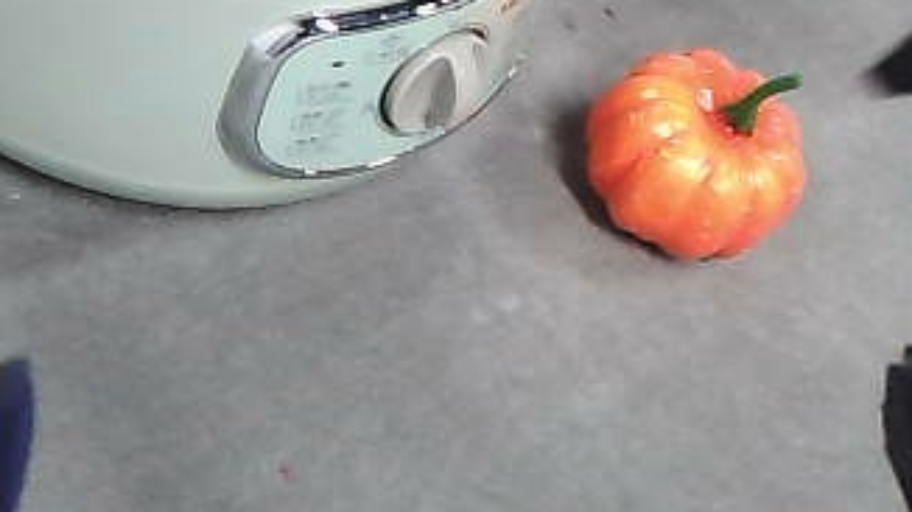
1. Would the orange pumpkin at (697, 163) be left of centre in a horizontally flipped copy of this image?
yes
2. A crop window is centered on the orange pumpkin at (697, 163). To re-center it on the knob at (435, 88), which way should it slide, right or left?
left
